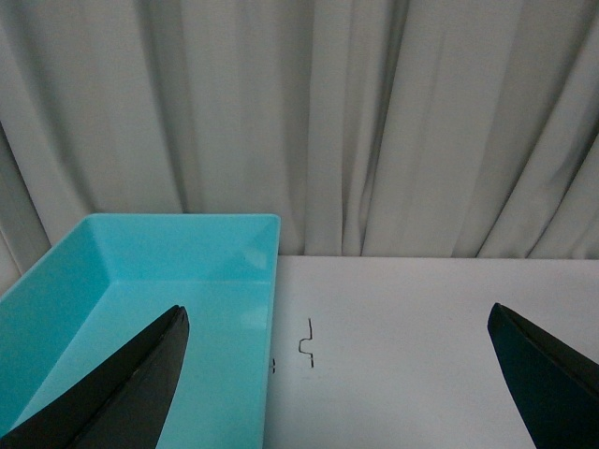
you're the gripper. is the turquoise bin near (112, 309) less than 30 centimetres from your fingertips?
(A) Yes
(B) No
(B)
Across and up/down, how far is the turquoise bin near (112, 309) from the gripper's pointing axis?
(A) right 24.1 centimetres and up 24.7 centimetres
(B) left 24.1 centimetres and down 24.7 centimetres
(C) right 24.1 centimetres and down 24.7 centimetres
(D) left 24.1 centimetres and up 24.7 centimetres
(B)
